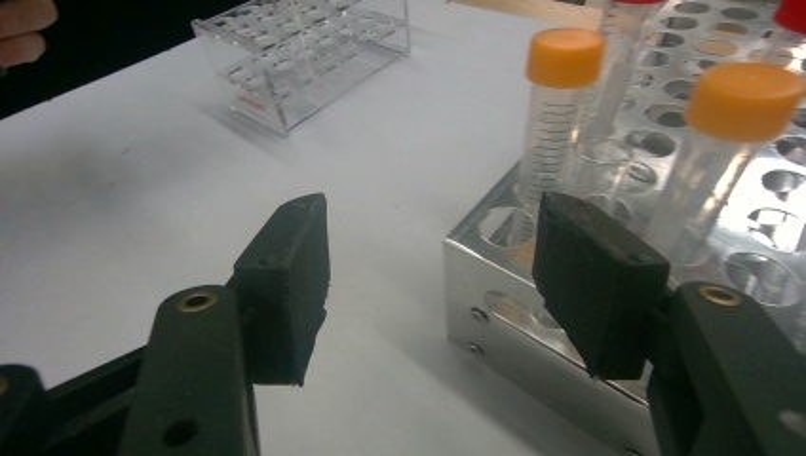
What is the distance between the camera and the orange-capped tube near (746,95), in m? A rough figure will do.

0.09 metres

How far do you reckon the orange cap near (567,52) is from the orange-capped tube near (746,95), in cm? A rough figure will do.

4 centimetres

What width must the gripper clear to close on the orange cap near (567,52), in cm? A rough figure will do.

2 centimetres

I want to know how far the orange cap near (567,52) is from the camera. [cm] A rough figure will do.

11 centimetres

